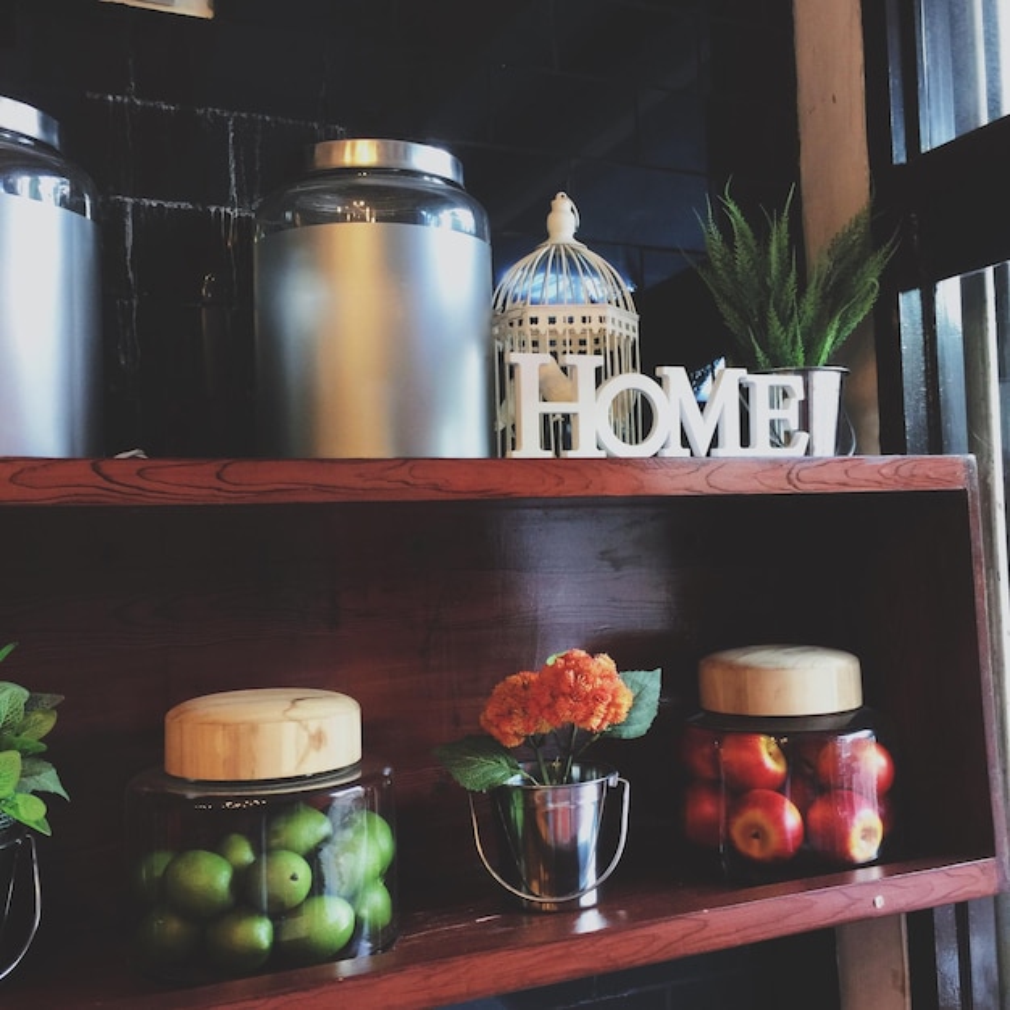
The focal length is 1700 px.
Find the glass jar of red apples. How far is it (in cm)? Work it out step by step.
Pixel: (784, 765)
Endpoints: (763, 646), (804, 873)
Apparent size = √((804 − 763)² + (873 − 646)²) = 231 px
Physical size ≈ 21.8 cm
Depth = focal length × physical size / apparent size = 1700 × 21.8 / 231 = 160.4 cm
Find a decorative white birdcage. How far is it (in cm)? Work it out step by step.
Pixel: (563, 326)
Endpoints: (560, 194), (560, 452)
Apparent size = 452 − 194 = 258 px
Physical size ≈ 25.6 cm
Depth = focal length × physical size / apparent size = 1700 × 25.6 / 258 = 168.7 cm
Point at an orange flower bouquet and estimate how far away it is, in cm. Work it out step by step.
Pixel: (552, 720)
Endpoints: (447, 768), (659, 671)
Apparent size = √((659 − 447)² + (768 − 671)²) = 233 px
Physical size ≈ 20.7 cm
Depth = focal length × physical size / apparent size = 1700 × 20.7 / 233 = 151.0 cm
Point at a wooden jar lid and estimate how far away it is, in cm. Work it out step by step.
Pixel: (262, 734)
Endpoints: (165, 742), (360, 728)
Apparent size = √((360 − 165)² + (742 − 728)²) = 196 px
Physical size ≈ 16.4 cm
Depth = focal length × physical size / apparent size = 1700 × 16.4 / 196 = 142.2 cm
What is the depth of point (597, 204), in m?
1.831
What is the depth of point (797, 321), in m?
1.713
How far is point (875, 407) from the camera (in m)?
1.840
